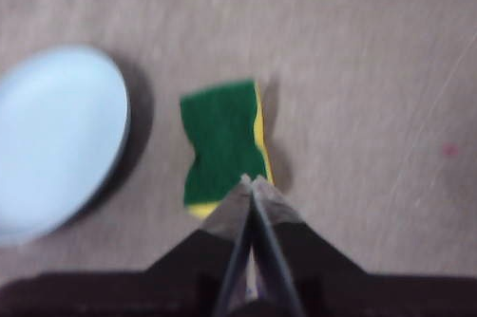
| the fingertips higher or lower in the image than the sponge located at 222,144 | lower |
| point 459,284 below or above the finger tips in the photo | below |
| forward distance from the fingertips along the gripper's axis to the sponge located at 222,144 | 0.179 metres |
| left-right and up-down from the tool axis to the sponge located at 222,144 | left: 0.022 metres; down: 0.072 metres |
